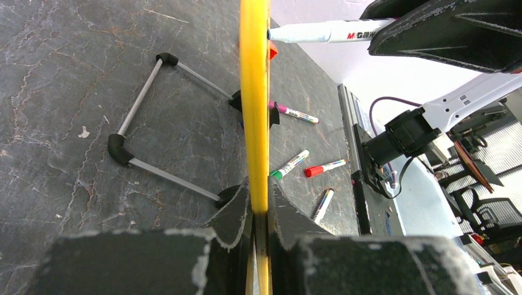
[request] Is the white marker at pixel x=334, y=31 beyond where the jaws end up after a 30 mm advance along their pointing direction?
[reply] Yes.
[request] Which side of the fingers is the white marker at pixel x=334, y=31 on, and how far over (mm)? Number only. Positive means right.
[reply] 34
